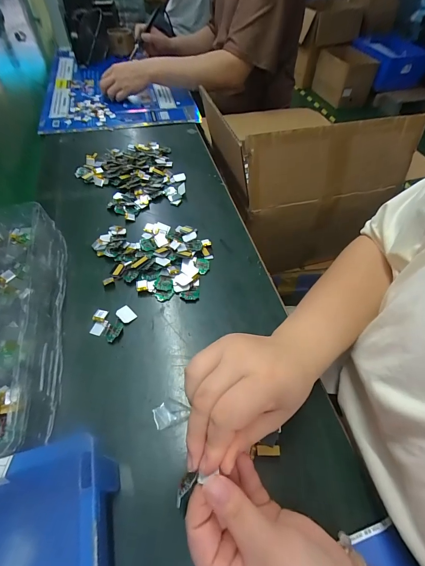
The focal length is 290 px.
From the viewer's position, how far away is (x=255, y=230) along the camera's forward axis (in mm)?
607

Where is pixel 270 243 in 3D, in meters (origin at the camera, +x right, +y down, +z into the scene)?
(0.134, -0.091, 0.659)

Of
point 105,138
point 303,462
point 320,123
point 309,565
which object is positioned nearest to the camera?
point 309,565

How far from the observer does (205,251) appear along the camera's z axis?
432 millimetres

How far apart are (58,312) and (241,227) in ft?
1.00

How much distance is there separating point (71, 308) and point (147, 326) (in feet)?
0.36

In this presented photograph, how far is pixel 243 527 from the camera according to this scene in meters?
0.17

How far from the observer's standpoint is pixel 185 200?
1.686 feet

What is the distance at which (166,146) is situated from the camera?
0.62m

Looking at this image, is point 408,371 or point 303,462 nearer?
point 408,371

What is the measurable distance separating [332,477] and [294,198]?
0.47 metres

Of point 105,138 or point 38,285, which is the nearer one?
point 38,285

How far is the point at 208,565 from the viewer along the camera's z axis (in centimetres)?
18.2

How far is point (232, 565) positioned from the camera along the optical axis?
18.1cm

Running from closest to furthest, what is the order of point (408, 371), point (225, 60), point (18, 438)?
point (408, 371)
point (18, 438)
point (225, 60)

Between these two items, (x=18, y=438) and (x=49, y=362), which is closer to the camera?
(x=18, y=438)

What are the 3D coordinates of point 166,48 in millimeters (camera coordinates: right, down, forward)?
(-163, -835, 1022)

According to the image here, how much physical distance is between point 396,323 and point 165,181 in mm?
449

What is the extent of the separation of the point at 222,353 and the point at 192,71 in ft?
2.76

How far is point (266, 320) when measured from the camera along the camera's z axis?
365 millimetres

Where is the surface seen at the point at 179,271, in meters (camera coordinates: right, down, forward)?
(-0.047, -0.016, 0.404)

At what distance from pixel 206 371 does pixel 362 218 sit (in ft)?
2.06

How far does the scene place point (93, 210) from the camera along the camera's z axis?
1.588 ft
